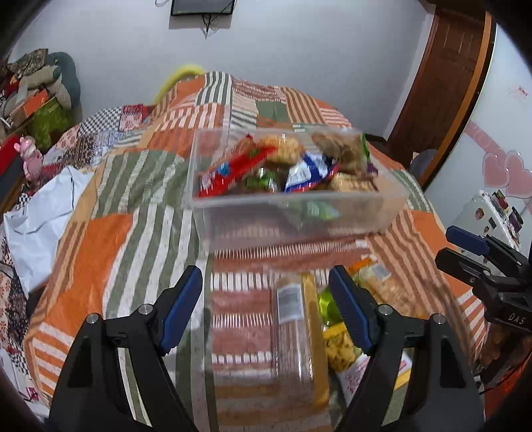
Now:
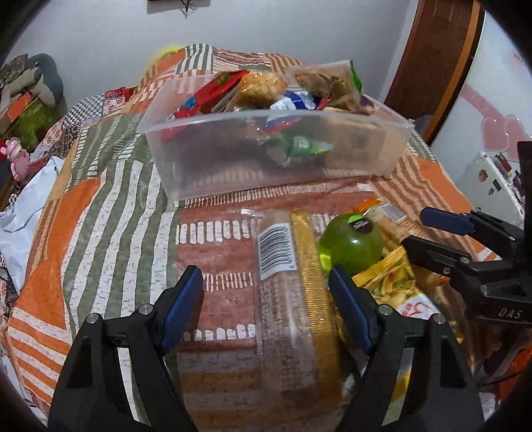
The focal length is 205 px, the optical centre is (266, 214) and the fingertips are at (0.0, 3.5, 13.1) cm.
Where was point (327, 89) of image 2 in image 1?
[339, 155]
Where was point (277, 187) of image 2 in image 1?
[290, 245]
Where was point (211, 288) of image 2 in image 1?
[239, 325]
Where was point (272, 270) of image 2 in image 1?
[288, 318]
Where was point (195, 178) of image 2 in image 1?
[222, 230]
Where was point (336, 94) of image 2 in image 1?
[347, 158]
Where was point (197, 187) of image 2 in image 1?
[224, 239]
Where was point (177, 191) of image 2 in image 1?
[207, 241]
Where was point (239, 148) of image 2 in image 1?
[260, 209]
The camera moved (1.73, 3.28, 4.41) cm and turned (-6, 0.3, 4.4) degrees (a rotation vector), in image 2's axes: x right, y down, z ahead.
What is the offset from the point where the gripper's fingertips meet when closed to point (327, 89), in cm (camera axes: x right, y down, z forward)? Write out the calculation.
Same point in image 1: (339, 155)
Lens distortion: too large to triangulate
Estimated depth ≈ 20.0 cm
Right of the camera ≈ 7.2 cm
Down from the camera ≈ -14.6 cm
From the fingertips = (right, down, depth) - fingertips = (7.2, -14.6, 20.0) - (0.0, 3.5, 13.1) = (7.2, -18.1, 6.9) cm
Between the fingers? no
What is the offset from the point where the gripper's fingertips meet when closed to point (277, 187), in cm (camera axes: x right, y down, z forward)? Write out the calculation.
Same point in image 1: (290, 245)
Lens distortion: small
Without the rotation = (290, 245) rotated by (6, -0.3, -4.4) degrees = (290, 221)
Parallax in y = 221 - 187 = 34 px
Pixels from centre = 221 - 214 = 7 px
Depth = (focal length × move down - pixels from centre × move ahead) / parallax = (205 × 3.28 - 7 × 4.41) / 34 = (672.4 - 30.87) / 34 = 641.53 / 34 = 18.9 cm
Right of the camera = (x - centre x) × depth / focal length = (277 - 266) × 18.9 / 205 = 1.0 cm
Down from the camera = (y - centre y) × depth / focal length = (187 - 214) × 18.9 / 205 = -2.5 cm
From the fingertips = (right, down, depth) - fingertips = (1.0, -2.5, 18.9) - (0.0, 3.5, 13.1) = (1.0, -6.0, 5.8) cm
Between the fingers? no
